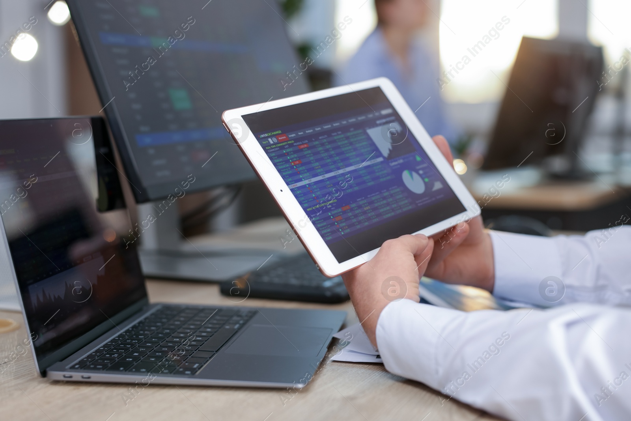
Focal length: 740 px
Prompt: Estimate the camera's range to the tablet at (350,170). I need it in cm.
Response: About 74.6 centimetres from the camera.

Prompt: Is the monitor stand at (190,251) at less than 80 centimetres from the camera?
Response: no

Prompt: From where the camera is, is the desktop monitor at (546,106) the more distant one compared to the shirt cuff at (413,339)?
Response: yes

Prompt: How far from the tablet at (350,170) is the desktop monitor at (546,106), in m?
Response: Just about 1.132 metres.

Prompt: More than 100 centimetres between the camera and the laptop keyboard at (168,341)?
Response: no

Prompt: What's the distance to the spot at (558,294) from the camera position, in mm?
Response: 854 millimetres from the camera.

